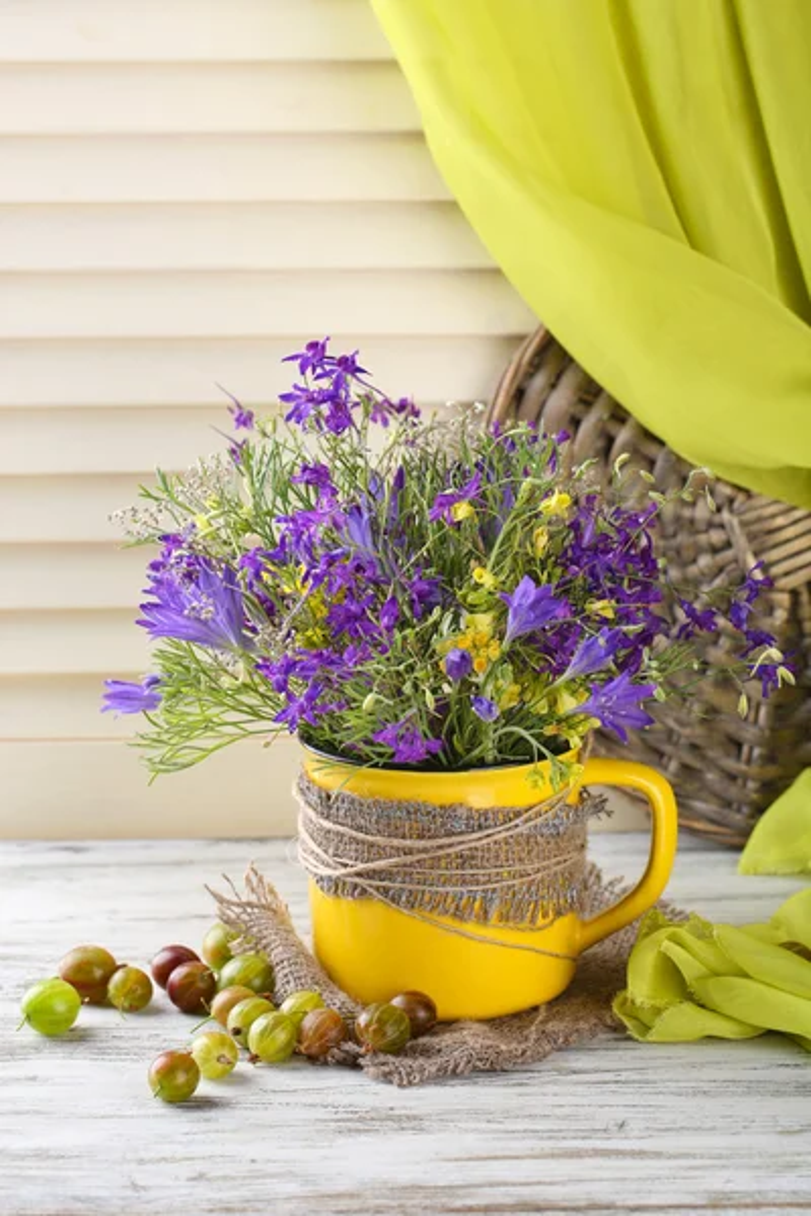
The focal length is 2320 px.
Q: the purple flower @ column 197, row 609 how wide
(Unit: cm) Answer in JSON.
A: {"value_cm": 3.0}
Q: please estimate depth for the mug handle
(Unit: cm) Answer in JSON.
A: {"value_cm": 73.4}
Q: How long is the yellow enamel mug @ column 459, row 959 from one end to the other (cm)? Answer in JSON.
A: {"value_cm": 11.5}
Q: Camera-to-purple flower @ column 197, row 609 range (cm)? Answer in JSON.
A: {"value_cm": 69.1}
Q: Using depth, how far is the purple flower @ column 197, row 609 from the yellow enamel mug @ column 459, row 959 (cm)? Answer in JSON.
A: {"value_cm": 13.3}
